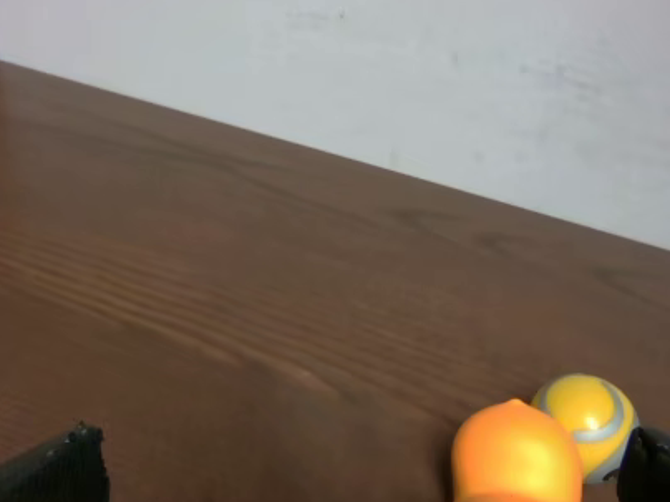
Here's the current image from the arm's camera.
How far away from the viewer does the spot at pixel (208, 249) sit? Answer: 42.6 centimetres.
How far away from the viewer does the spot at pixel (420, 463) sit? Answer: 29.1 centimetres.
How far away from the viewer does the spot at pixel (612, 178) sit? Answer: 56.0 centimetres.
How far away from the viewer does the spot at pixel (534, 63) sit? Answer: 52.5 centimetres.
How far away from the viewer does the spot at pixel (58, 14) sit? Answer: 62.7 centimetres.
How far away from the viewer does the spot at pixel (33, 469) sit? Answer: 7.9 centimetres.
